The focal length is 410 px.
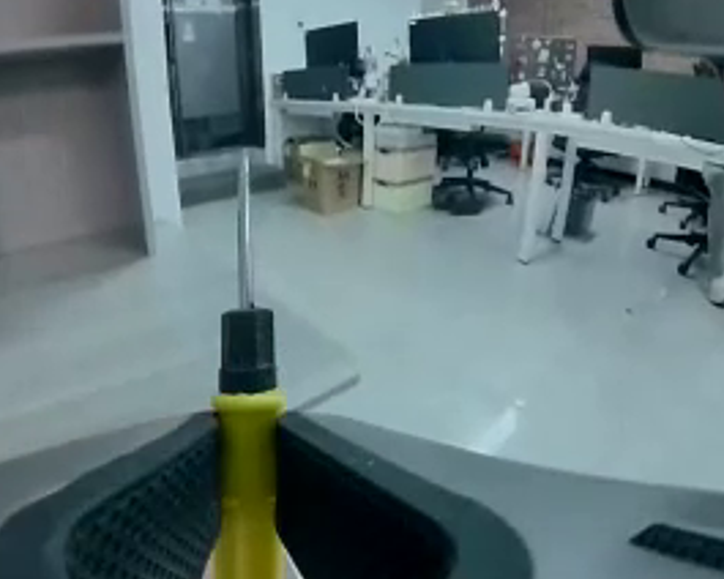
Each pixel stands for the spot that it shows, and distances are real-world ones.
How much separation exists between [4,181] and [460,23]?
247.9cm

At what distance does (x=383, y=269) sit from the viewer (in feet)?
7.453

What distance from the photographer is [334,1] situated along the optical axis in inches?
139.45

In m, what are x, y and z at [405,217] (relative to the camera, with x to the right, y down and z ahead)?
(0.324, -0.515, 3.013)

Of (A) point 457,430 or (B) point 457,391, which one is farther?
(B) point 457,391

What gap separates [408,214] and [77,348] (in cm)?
290.7

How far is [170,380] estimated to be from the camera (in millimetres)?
286

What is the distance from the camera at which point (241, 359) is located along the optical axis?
0.353 feet

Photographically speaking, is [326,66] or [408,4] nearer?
[326,66]

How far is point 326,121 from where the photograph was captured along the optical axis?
3.875m

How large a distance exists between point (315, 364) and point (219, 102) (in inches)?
141.79

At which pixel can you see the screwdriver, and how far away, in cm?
(244, 487), 10.5 cm

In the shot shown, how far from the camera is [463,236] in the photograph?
2740mm

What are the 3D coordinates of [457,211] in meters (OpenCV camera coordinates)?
(0.732, -0.571, 3.156)

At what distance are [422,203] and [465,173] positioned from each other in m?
0.817

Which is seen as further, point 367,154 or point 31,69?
point 367,154

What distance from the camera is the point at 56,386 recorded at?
0.258 m

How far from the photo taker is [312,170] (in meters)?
2.953
